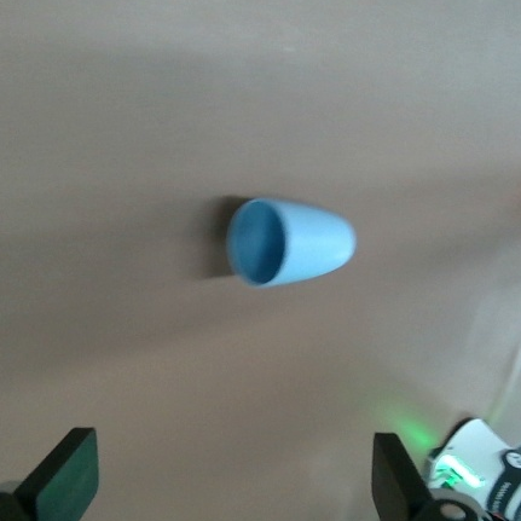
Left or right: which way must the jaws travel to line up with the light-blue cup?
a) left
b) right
b) right
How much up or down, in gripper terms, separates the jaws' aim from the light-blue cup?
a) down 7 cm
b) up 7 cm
b) up 7 cm
